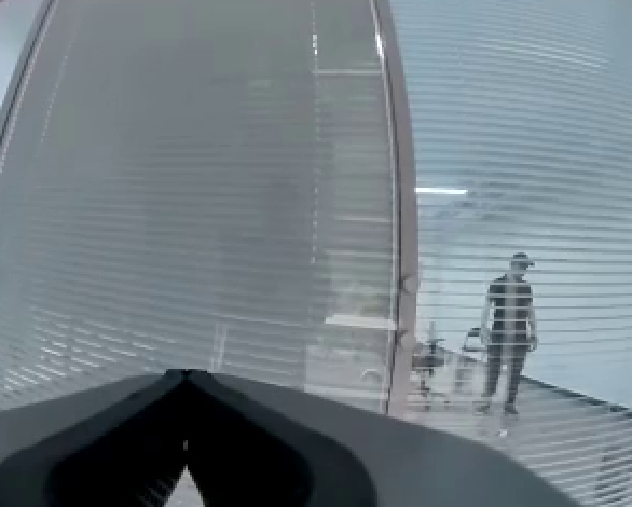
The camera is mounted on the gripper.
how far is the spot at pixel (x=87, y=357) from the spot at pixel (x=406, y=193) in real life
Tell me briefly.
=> Roughly 71.8 cm.
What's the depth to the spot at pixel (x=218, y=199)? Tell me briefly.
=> Approximately 62.0 cm.
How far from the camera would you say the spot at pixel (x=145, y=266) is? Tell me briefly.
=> About 59.2 cm.
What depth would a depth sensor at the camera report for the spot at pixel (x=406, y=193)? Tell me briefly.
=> The depth is 62.9 cm.
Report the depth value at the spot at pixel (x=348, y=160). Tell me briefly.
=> 64.2 cm or so.
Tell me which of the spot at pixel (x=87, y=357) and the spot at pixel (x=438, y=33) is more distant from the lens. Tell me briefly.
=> Looks like the spot at pixel (x=438, y=33).
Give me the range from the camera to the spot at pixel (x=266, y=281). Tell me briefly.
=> The depth is 60.8 cm.
